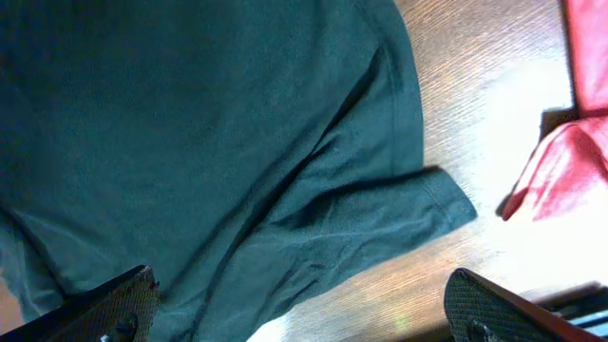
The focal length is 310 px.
What's the straight-line gap from fingertip to the cloth seen at (212,119)?
Answer: 9.1 inches
